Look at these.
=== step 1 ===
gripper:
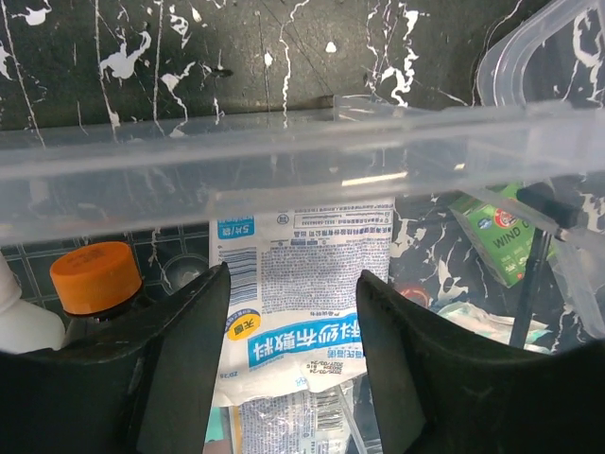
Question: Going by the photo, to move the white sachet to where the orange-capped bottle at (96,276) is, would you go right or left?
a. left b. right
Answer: a.

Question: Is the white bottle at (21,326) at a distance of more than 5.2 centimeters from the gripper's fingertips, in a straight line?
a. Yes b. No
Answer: a.

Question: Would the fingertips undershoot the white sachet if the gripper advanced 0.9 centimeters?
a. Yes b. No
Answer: a.

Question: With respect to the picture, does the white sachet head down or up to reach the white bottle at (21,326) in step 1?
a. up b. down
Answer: b.

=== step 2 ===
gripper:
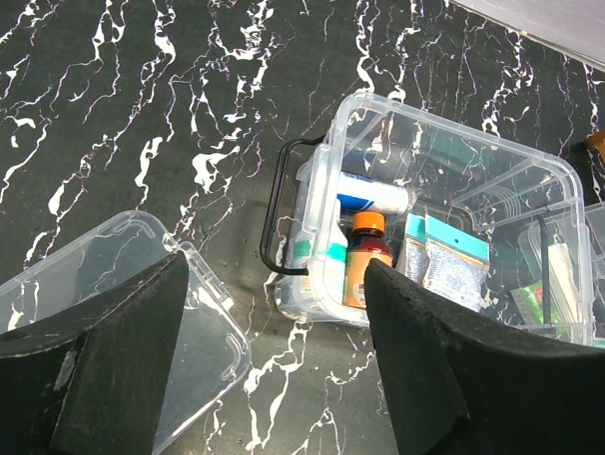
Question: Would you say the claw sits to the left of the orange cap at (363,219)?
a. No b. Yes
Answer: b.

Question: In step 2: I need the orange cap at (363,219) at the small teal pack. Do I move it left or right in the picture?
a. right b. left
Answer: a.

